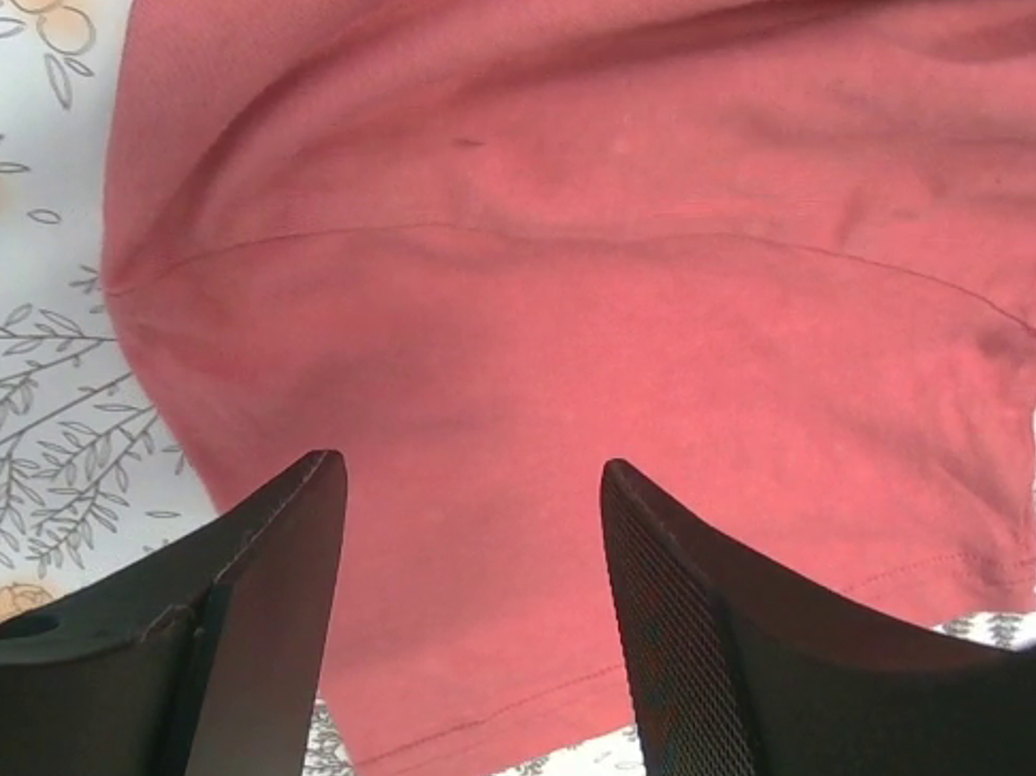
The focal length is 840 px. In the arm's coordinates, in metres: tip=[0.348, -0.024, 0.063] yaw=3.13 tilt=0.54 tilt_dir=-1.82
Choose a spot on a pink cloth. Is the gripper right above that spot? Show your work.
Pink cloth: at (725, 171)
Spot straight below the gripper: (439, 377)
Error right in the picture ~ 0.063 m
Error up in the picture ~ 0.047 m
Picture right, in the arm's axes = (cos(yaw), sin(yaw)) = (cos(3.13), sin(3.13)) = (-1.000, 0.012)
Picture up, in the arm's axes = (-sin(yaw), cos(yaw)) = (-0.012, -1.000)
Move = error right * picture right + error up * picture up = 0.063 * (-1.000, 0.012) + 0.047 * (-0.012, -1.000) = (-0.064, -0.046) m
Target = tip + move = (0.348, -0.024) + (-0.064, -0.046) = (0.284, -0.070) m
Length of the move = sqrt((-0.064)**2 + (-0.046)**2) = 0.079 m
Lined up (within 0.02 m)? 0.079 >= 0.02, so no
